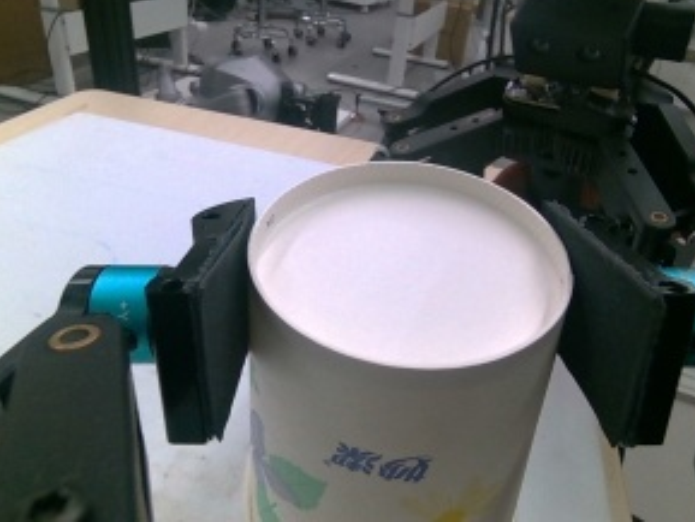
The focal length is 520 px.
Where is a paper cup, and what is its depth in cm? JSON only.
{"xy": [410, 265], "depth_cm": 9.2}
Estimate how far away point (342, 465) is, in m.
0.09
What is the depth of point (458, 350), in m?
0.08
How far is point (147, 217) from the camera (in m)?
0.39
